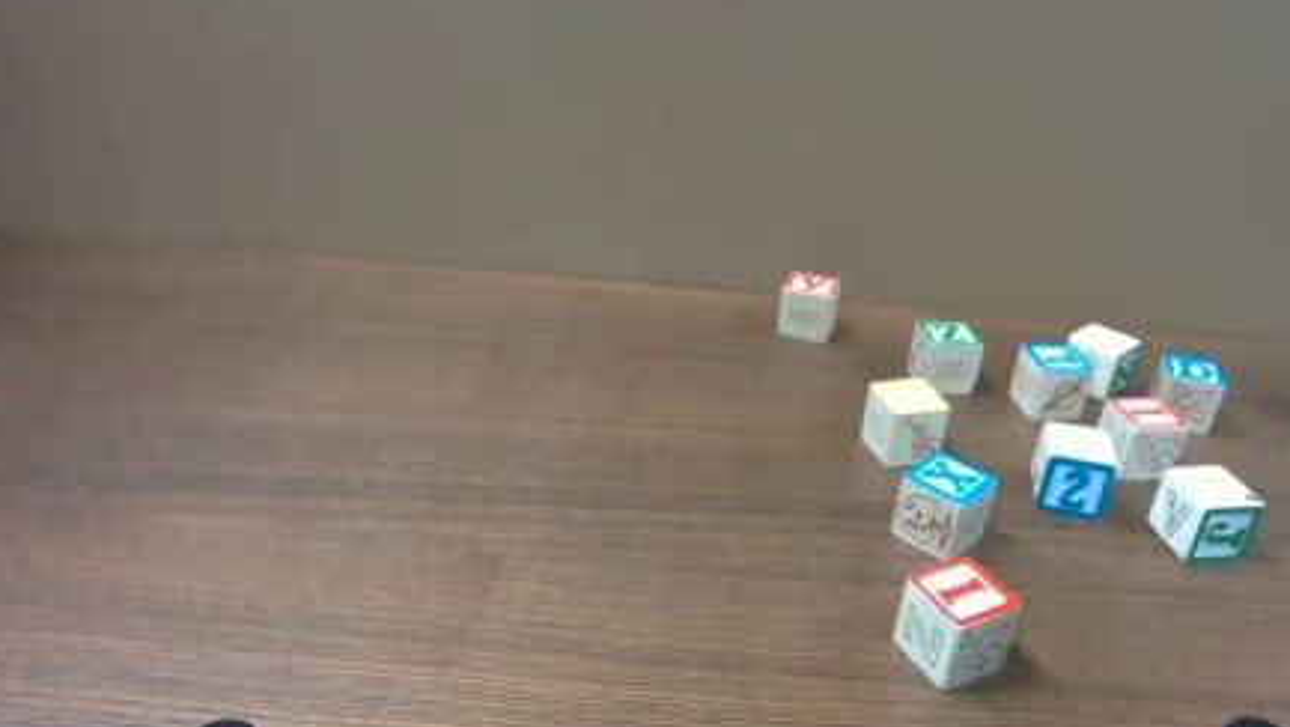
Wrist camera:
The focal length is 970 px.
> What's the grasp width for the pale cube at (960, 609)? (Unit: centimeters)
I'd estimate 4.6 centimeters.
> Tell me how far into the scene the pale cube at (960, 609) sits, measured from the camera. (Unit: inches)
The depth is 13.0 inches.
